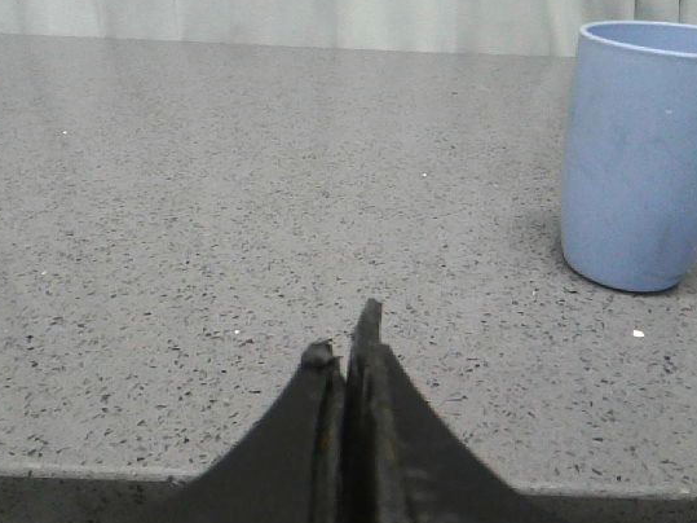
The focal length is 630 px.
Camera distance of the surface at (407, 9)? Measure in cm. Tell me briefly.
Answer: Approximately 72.3 centimetres.
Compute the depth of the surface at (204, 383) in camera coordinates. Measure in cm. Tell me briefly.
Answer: Somewhere near 22.2 centimetres.
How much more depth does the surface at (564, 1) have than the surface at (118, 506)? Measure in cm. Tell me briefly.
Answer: Approximately 52.7 centimetres.
